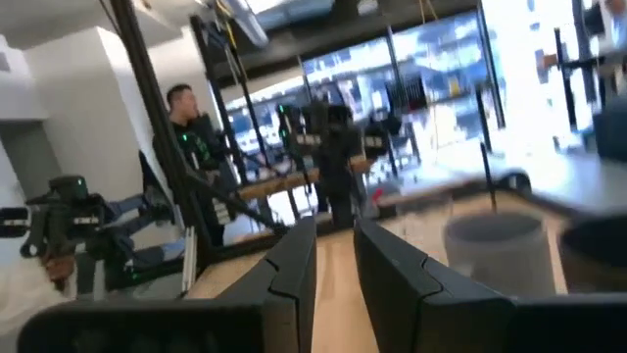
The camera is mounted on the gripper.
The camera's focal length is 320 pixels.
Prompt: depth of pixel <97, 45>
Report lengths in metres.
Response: 3.56 metres

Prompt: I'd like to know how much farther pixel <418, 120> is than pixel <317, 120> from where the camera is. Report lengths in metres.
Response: 4.03 metres

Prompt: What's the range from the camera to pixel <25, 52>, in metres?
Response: 3.61 metres

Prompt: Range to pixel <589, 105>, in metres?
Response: 3.85 metres

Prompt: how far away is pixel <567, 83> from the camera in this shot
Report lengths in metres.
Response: 4.01 metres

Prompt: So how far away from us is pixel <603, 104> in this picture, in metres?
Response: 3.22 metres

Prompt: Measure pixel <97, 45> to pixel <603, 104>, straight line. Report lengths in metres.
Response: 5.47 metres

